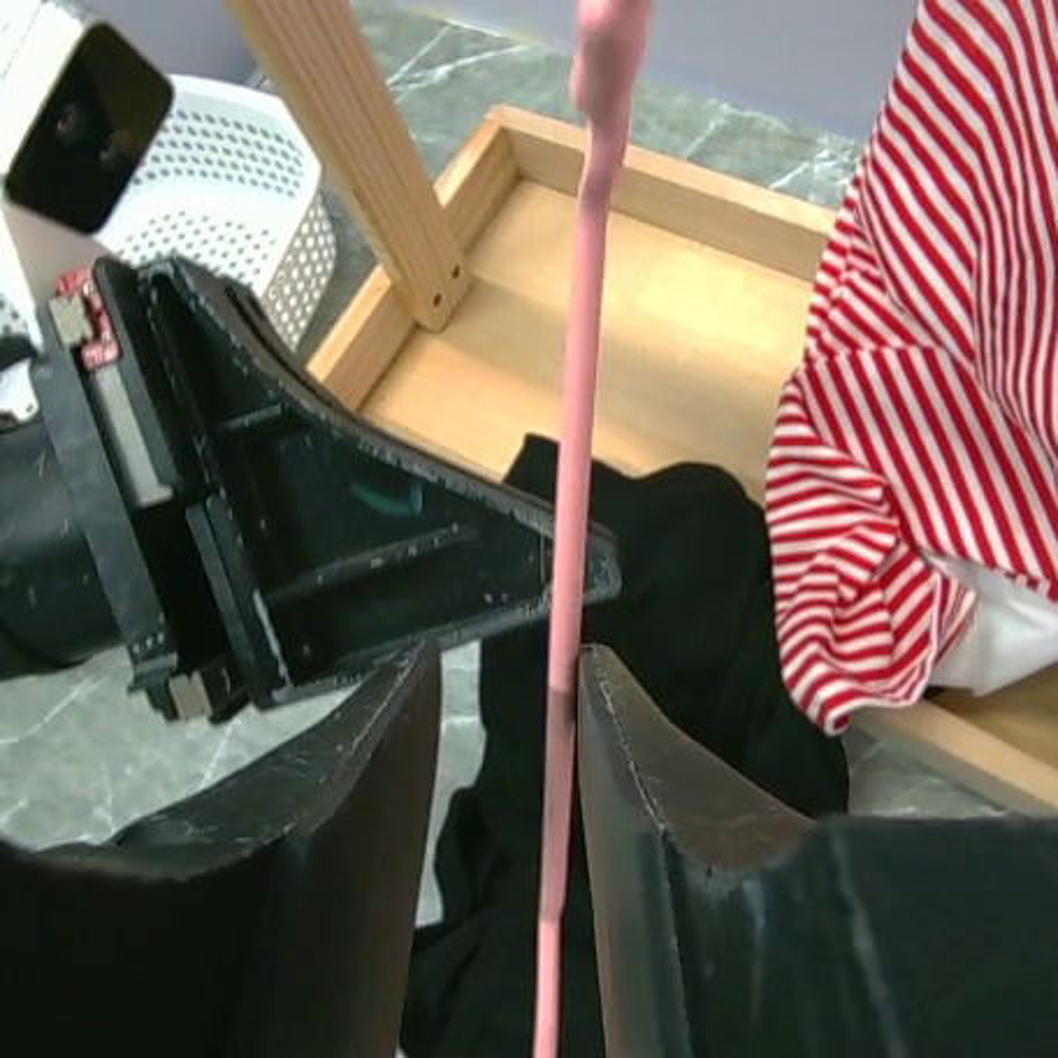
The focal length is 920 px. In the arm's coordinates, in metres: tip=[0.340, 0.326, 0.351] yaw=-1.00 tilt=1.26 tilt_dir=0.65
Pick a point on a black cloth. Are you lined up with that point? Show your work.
Black cloth: pixel (687, 625)
Where the gripper would land if it went straight down: (682, 827)
Offset right in the image ~ 0.011 m
Offset up in the image ~ 0.086 m
Image right, in the arm's axes = (cos(yaw), sin(yaw)) = (cos(-1.00), sin(-1.00)) = (0.540, -0.841)
Image up, in the arm's axes = (-sin(yaw), cos(yaw)) = (0.841, 0.540)
Move = offset right * image right + offset up * image up = 0.011 * (0.540, -0.841) + 0.086 * (0.841, 0.540) = (0.078, 0.037) m
Target = tip + move = (0.340, 0.326) + (0.078, 0.037) = (0.418, 0.363) m
Distance to move = sqrt(0.078**2 + 0.037**2) = 0.086 m
Lined up (within 0.02 m)? 0.086 >= 0.02, so no
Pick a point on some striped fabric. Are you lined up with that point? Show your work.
Striped fabric: pixel (1022, 400)
Where the gripper would land if it went straight down: (682, 827)
Offset right in the image ~ 0.128 m
Offset up in the image ~ 0.111 m
Image right, in the arm's axes = (cos(yaw), sin(yaw)) = (cos(-1.00), sin(-1.00)) = (0.540, -0.841)
Image up, in the arm's axes = (-sin(yaw), cos(yaw)) = (0.841, 0.540)
Move = offset right * image right + offset up * image up = 0.128 * (0.540, -0.841) + 0.111 * (0.841, 0.540) = (0.162, -0.048) m
Target = tip + move = (0.340, 0.326) + (0.162, -0.048) = (0.502, 0.278) m
Distance to move = sqrt(0.162**2 + (-0.048)**2) = 0.169 m
Lined up (within 0.02 m)? 0.169 >= 0.02, so no
